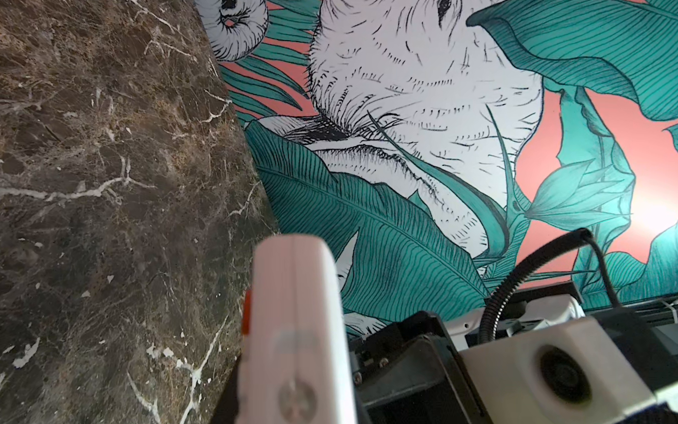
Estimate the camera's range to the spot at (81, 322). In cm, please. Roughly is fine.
25 cm
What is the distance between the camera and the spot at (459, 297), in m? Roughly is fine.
0.87 m
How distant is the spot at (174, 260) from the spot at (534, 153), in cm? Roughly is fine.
72 cm
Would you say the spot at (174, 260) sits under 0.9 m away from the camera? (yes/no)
yes
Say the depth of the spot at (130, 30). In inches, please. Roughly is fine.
16 in
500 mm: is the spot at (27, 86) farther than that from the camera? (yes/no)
no
